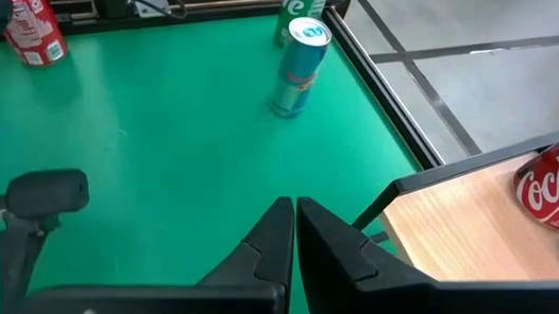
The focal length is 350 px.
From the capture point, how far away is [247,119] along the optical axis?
49.3 centimetres

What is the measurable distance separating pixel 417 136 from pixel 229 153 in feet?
0.912

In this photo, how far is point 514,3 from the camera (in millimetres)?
2577

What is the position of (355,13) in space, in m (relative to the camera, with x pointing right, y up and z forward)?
(0.469, 0.890, 2.144)

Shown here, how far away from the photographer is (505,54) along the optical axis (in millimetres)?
2202

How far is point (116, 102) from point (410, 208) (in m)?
0.393

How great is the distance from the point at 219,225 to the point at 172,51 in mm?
296

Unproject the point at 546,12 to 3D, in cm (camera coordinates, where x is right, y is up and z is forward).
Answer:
(197.1, 106.9, 259.0)

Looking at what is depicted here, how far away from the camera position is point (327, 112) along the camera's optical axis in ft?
1.736

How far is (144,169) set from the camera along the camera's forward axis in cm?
42.0

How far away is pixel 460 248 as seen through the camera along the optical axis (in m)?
0.278

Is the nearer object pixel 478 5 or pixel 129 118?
pixel 129 118

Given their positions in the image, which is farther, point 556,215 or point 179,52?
point 179,52

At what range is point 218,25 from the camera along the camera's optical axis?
0.588 m

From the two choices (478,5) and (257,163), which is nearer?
(257,163)

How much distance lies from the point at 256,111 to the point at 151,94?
0.495 ft

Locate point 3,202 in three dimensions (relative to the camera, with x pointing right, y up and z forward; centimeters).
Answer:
(-19.8, -3.2, 23.9)

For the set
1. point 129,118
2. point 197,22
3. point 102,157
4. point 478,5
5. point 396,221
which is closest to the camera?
point 396,221

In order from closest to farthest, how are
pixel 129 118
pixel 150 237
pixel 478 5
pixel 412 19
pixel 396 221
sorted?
pixel 396 221 → pixel 150 237 → pixel 129 118 → pixel 412 19 → pixel 478 5

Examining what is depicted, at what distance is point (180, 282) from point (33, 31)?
36.1 centimetres

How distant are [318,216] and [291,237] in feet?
0.045

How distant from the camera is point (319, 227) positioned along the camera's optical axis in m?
0.082

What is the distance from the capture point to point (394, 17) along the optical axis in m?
2.195
